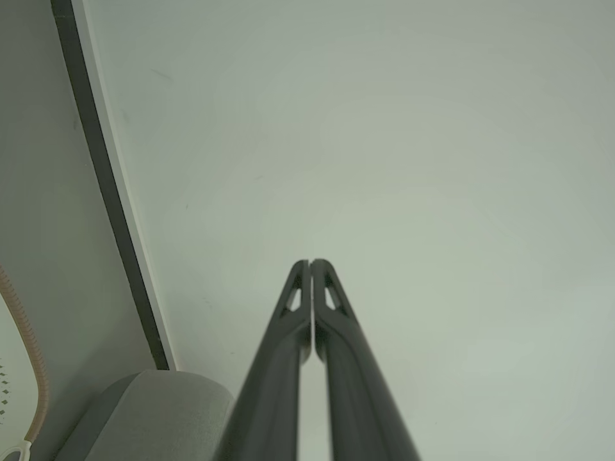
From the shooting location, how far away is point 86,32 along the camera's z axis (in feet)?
1.897

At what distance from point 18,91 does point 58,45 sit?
145mm

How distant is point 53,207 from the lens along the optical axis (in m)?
0.582

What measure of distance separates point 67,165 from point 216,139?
303 mm

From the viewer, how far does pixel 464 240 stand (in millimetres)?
748

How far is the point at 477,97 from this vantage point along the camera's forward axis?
0.617 m

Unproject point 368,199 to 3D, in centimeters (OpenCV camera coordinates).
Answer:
(13.9, -7.0, 71.3)

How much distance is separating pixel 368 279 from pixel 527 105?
50.3cm

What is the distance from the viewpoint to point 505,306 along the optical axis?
82.3 centimetres

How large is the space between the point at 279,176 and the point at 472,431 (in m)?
1.106

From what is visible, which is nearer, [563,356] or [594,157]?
[594,157]

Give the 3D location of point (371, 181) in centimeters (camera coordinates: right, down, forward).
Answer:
(14.1, -10.8, 69.6)

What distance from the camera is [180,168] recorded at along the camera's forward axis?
69.3 centimetres

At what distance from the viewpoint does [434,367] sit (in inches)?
36.39

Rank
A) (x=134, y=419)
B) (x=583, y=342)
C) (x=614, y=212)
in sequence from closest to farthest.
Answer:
(x=134, y=419) → (x=614, y=212) → (x=583, y=342)

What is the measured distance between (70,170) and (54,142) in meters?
0.062

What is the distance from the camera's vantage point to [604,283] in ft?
2.546

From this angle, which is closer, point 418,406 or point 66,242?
point 66,242

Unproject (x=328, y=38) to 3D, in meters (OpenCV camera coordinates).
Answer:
(0.039, -0.356, 0.585)

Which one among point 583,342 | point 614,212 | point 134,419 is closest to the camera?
point 134,419

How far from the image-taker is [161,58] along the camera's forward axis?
604mm

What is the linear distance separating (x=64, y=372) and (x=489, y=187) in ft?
3.208
